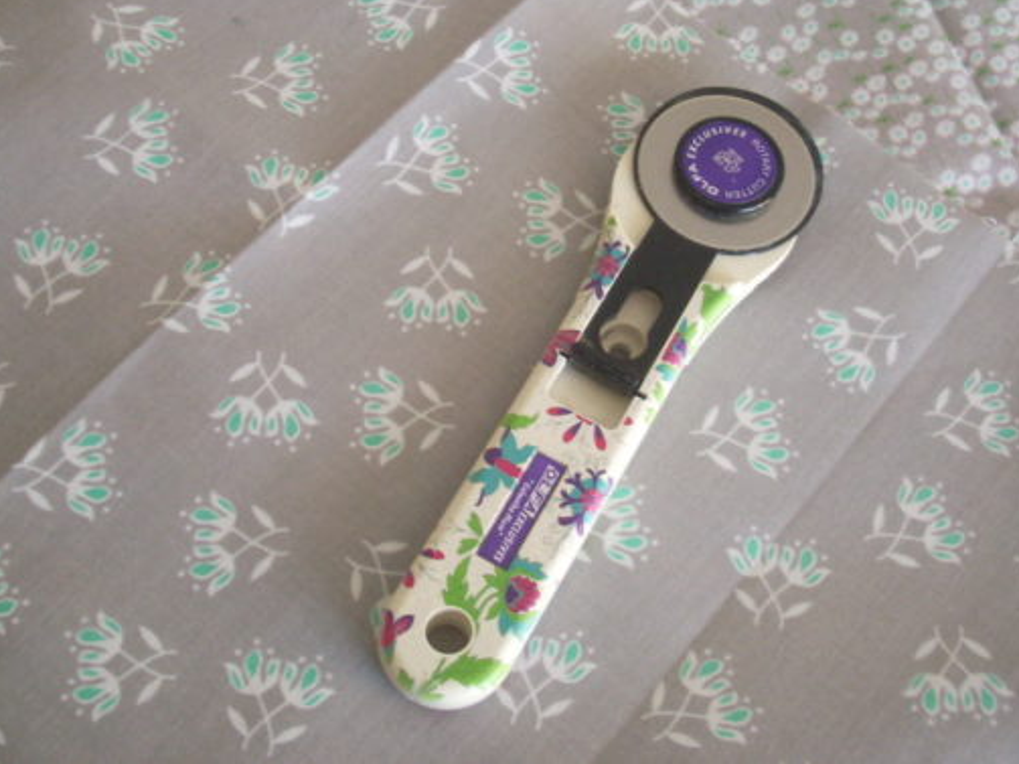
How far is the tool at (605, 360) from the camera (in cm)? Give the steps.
Edge pixels: (773, 102), (388, 679)
Actual size across the line of sight ≈ 16.4 cm
Size in pixels = √((773 − 388)² + (679 − 102)²) = 694 px
Focal length ≈ 1510 px
Distance = focal length × actual size ÷ size in pixels = 1510 × 16.4 ÷ 694 = 35.7 cm
